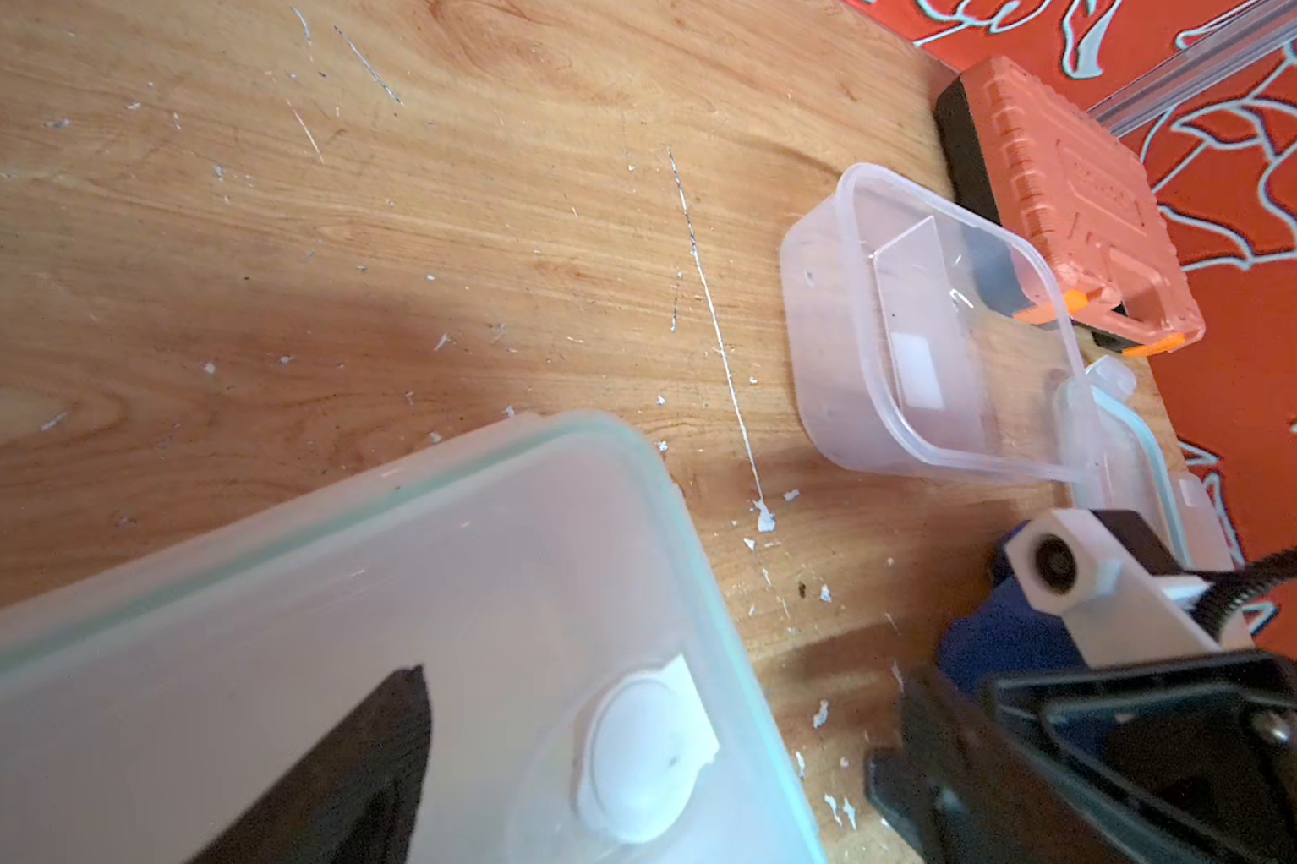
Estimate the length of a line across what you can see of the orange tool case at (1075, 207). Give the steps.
Physical size ~ 30.5 cm
Opposite edges: (953, 83), (1201, 335)
Size in pixels = sqrt((1201 - 953)**2 + (335 - 83)**2) = 354 px
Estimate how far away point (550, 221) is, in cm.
23.7
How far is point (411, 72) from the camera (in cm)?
22.2
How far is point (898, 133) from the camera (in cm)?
42.9
